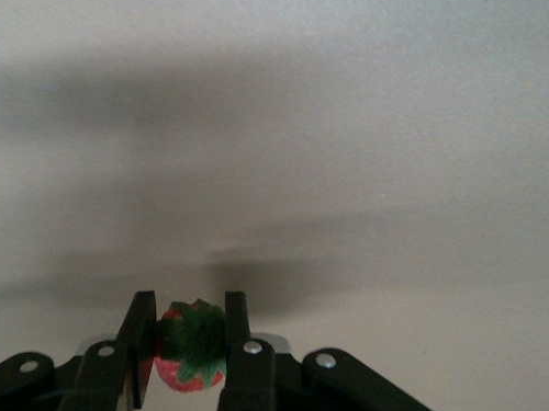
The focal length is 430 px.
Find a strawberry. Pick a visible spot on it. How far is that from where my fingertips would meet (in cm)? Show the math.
Where the fingertips would meet: at (190, 315), depth ≈ 16.4 cm
Strawberry: at (189, 361), depth ≈ 13.6 cm
Forward = object depth - fingertip depth = 13.6 - 16.4 = -2.8 cm
Right of the fingertips ≈ 0.2 cm
Down from the fingertips ≈ 0.5 cm
Distance = √(forward² + right² + down²) = √((-2.8)² + 0.2² + 0.5²) = 2.9 cm
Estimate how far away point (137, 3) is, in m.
0.150
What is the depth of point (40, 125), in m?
0.165
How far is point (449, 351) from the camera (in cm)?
19.0
